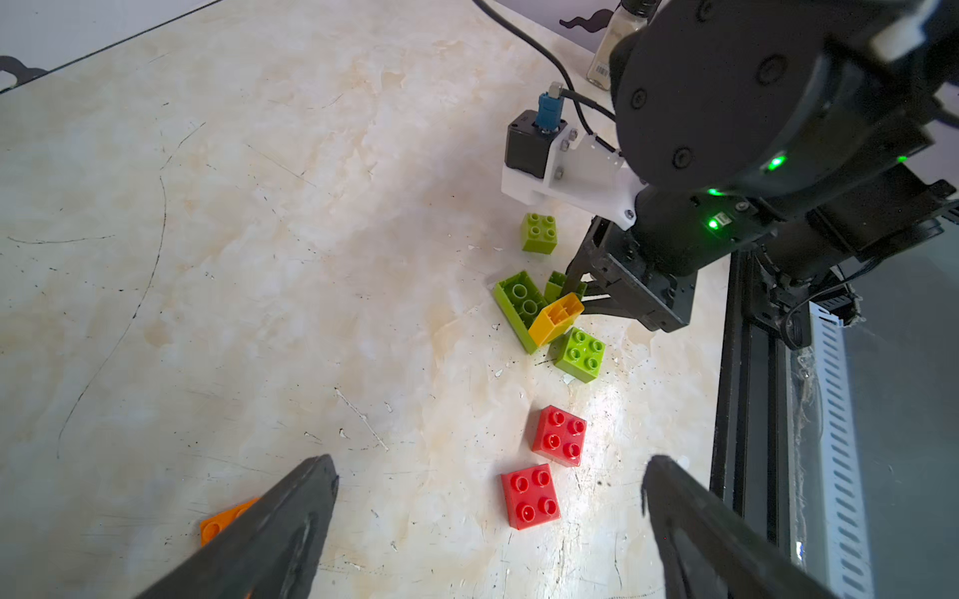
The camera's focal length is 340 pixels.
Query: I need to line up with the green brick at <581, 356>. How far sideways in cm?
Result: 8.1 to the right
Query: Distance from the end of the fingers to the tall lime-green brick at <537, 229>, please. Report lengths in cm. Leave out the unit.
Result: 26.3
Query: How far does the green brick at <581, 356> lie from the point of view of this shot in cm? Leave out the unit.
Result: 27.8
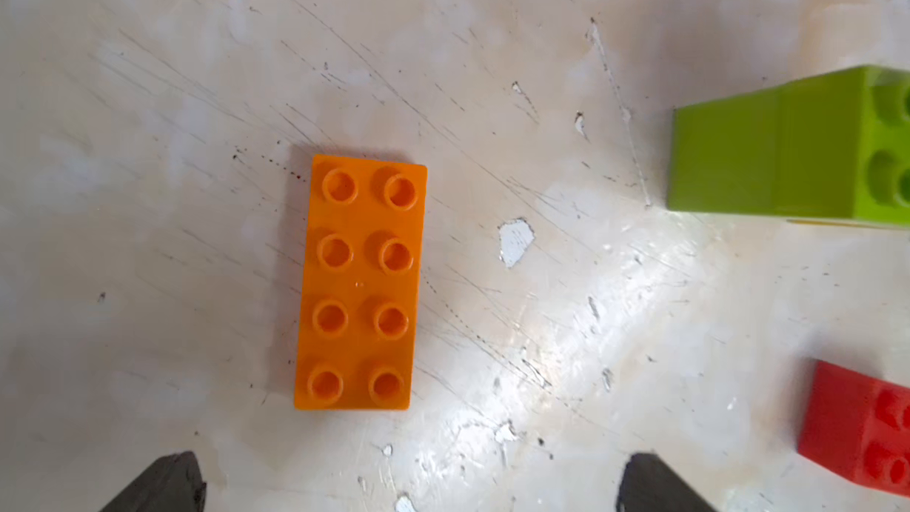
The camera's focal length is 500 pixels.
Query: I need to line up with the orange plate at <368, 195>. How far sideways in cm?
Result: 0.9 to the left
Query: How far does the orange plate lie from the point of view of this shot in cm? Leave out the unit.
Result: 13.3
